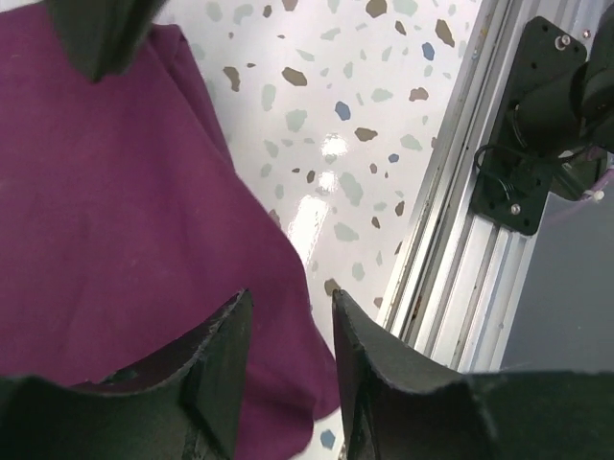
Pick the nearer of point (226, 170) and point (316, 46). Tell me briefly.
Point (226, 170), by the look of it.
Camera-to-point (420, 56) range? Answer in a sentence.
Point (420, 56) sits about 32.2 centimeters away.
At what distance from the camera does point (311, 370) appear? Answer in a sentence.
The camera is 21.9 centimeters from point (311, 370).
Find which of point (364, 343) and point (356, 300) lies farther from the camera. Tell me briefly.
Point (356, 300), I'd say.
